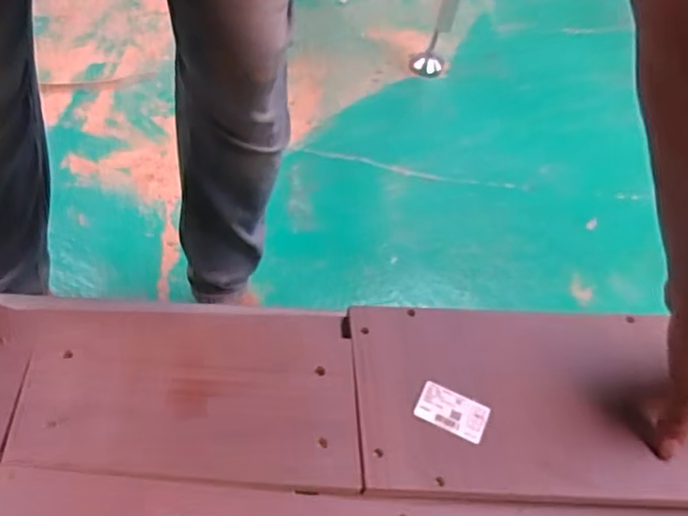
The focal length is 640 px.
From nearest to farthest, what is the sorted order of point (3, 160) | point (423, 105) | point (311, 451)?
point (311, 451) → point (3, 160) → point (423, 105)

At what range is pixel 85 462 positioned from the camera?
519 millimetres

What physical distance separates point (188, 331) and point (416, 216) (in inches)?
27.17

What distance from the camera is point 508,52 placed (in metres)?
1.69

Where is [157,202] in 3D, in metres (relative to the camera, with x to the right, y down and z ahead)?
(-0.362, -0.107, 1.190)

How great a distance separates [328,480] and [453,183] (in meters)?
0.87

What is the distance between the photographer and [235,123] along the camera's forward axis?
67.3 centimetres

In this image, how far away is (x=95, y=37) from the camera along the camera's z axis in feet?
4.99

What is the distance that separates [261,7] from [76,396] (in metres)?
0.39

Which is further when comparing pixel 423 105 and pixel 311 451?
pixel 423 105

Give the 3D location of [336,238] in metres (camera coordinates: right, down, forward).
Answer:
(-0.024, -0.034, 1.207)

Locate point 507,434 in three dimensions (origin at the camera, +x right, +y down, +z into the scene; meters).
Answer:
(0.141, 0.162, 0.614)

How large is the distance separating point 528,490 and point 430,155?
3.044 ft

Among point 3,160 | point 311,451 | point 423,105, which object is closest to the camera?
point 311,451

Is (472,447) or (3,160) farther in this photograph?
(3,160)

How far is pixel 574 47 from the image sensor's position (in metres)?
1.75

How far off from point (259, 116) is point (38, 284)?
1.463 ft

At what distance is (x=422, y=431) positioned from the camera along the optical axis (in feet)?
1.97

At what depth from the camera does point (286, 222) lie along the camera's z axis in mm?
1210

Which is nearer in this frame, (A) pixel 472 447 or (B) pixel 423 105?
(A) pixel 472 447

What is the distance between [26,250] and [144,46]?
0.86m

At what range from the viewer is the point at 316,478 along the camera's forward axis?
1.849 feet

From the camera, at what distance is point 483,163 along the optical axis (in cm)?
140.5
